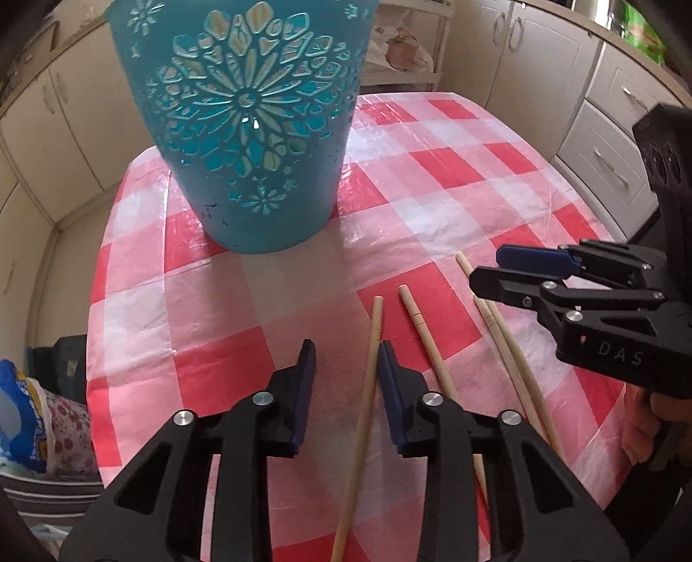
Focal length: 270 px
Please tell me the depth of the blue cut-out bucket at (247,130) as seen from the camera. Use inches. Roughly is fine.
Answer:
Approximately 3 inches.
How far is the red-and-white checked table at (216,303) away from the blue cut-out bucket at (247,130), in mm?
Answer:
Just about 96 millimeters.
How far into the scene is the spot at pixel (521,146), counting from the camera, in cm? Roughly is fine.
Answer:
Somewhere near 26 centimeters.
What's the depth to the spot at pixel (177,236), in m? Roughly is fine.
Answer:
0.16 meters or so.
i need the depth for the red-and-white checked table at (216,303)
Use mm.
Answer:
Looks like 139 millimeters.
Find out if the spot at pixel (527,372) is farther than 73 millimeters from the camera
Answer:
Yes.
